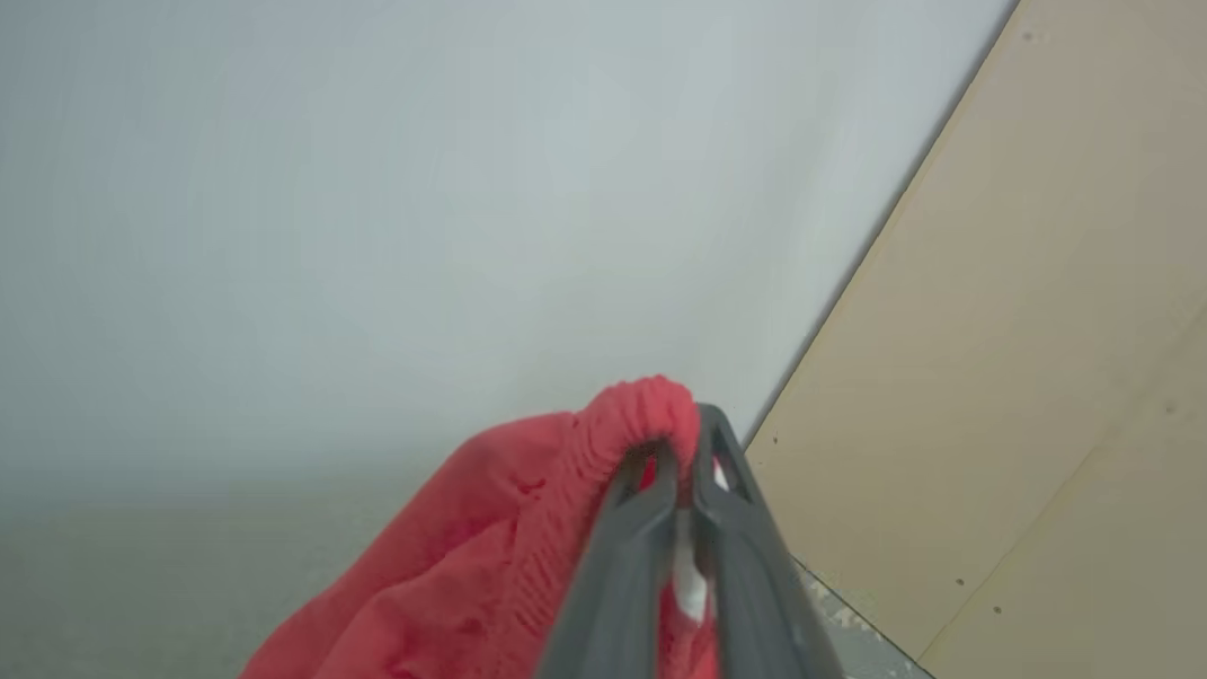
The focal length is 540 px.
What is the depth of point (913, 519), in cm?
95.4
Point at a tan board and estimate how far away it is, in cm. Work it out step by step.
Location: (1164, 89)
Edges: (928, 159), (1179, 339)
Apparent size = √((1179 − 928)² + (339 − 159)²) = 309 px
Actual size ≈ 48.2 cm
Depth = focal length × actual size ÷ apparent size = 540 × 48.2 ÷ 309 = 84.2 cm
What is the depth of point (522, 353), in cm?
69.8
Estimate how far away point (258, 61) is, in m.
0.360
